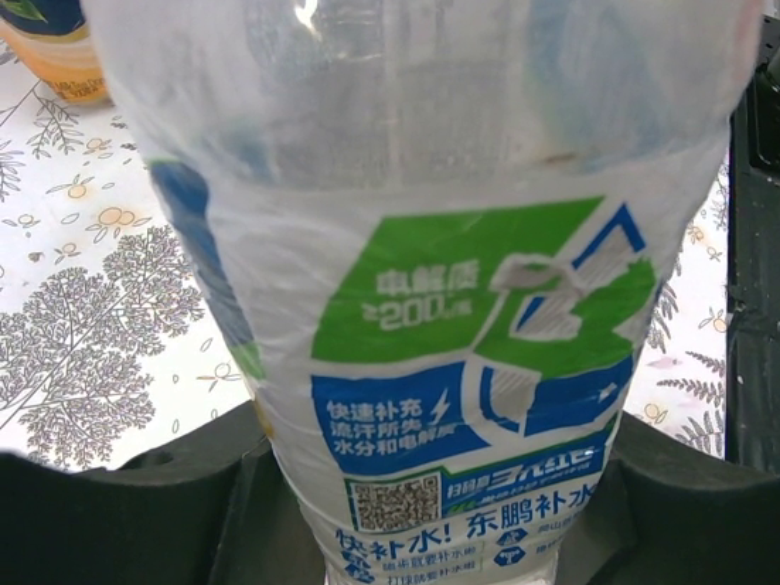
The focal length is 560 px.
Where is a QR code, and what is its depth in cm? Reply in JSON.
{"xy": [398, 506], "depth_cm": 6.7}
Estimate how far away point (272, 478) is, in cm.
8.1
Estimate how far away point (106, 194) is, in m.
0.283
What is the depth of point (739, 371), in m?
0.296
